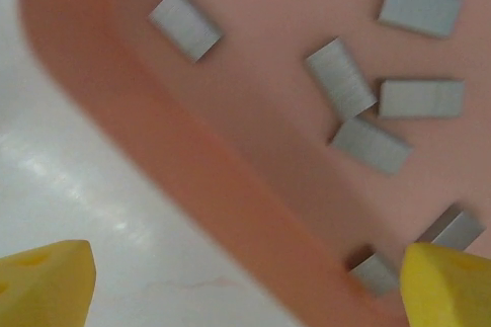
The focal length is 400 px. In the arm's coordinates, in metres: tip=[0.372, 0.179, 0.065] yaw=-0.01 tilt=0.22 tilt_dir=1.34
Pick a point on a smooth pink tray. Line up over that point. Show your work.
Smooth pink tray: pixel (174, 107)
Where the gripper would land: (244, 225)
Error right in the image ≈ -0.021 m
Error up in the image ≈ 0.028 m
Image right, in the arm's axes = (cos(yaw), sin(yaw)) = (cos(-0.01), sin(-0.01)) = (1.000, -0.010)
Image up, in the arm's axes = (-sin(yaw), cos(yaw)) = (0.010, 1.000)
Move = error right × image right + error up × image up = -0.021 × (1.000, -0.010) + 0.028 × (0.010, 1.000) = (-0.021, 0.028) m
Goal = tip + move = (0.372, 0.179) + (-0.021, 0.028) = (0.351, 0.207) m
Distance to move = √((-0.021)² + 0.028²) = 0.035 m
Lined up before the move (within 0.02 m)? 0.035 ≥ 0.02, so no
